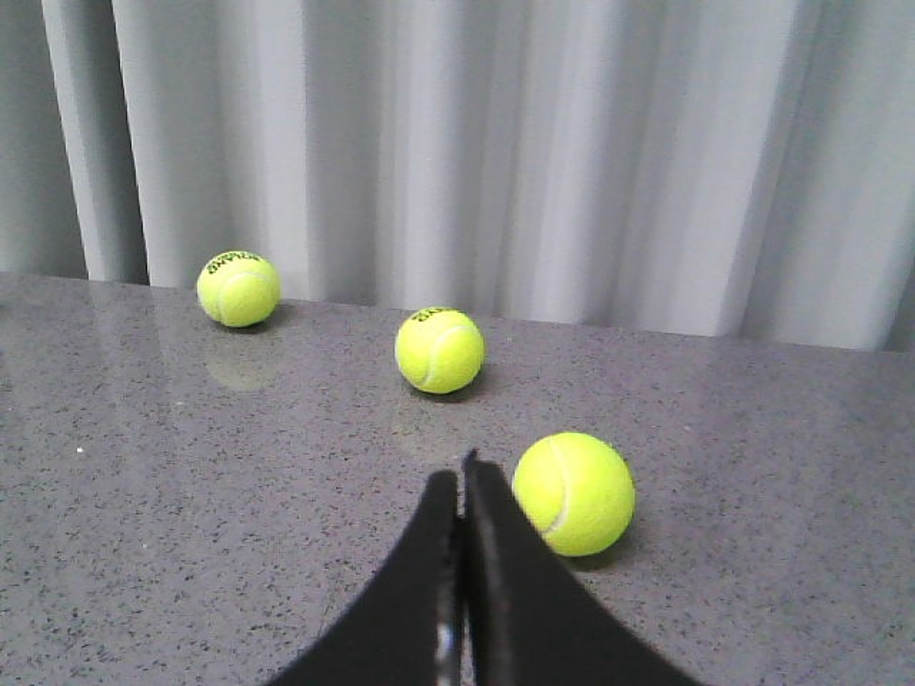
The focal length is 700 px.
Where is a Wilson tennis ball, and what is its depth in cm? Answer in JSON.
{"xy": [574, 486], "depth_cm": 36.9}
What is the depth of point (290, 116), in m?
0.62
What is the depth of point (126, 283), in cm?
72.1
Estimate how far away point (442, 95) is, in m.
0.61
